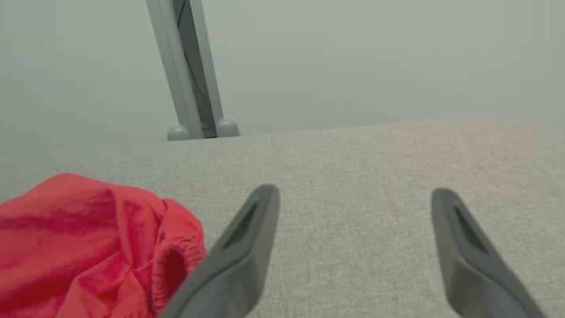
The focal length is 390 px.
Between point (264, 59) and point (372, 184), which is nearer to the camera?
point (372, 184)

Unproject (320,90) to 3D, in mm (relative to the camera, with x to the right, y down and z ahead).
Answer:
(72, -127, 721)

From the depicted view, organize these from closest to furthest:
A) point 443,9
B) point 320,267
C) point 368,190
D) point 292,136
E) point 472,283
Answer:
1. point 472,283
2. point 320,267
3. point 368,190
4. point 292,136
5. point 443,9

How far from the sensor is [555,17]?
64.4 cm

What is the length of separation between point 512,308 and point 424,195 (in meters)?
0.221

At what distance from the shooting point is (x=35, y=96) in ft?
2.322

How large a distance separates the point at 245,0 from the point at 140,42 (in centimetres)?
17.9

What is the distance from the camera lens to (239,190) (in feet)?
1.004

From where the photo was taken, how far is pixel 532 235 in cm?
22.5

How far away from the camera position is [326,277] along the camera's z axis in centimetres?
21.7

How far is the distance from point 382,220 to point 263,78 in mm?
503

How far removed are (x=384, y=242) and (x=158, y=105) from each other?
22.65 inches

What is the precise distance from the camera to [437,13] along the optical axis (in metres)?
0.650

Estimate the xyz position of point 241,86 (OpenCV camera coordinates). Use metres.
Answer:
(-0.068, -0.129, 0.720)

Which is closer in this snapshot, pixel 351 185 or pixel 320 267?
pixel 320 267

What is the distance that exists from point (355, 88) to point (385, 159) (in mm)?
411

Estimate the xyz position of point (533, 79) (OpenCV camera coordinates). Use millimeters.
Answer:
(495, -161, 699)

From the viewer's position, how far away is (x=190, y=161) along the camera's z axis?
1.205 feet

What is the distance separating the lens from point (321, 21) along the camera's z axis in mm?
665

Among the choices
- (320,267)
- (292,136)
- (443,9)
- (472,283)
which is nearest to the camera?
(472,283)

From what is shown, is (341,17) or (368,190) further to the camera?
(341,17)

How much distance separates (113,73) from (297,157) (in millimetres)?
463

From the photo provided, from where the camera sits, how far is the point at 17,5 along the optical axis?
0.647m
